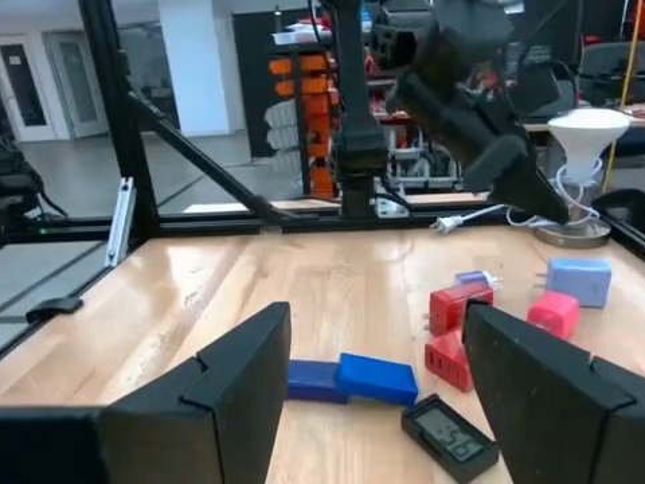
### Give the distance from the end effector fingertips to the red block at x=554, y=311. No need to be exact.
About 34 cm

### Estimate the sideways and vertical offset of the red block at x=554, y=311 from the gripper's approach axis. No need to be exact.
19 cm to the right / 14 cm down

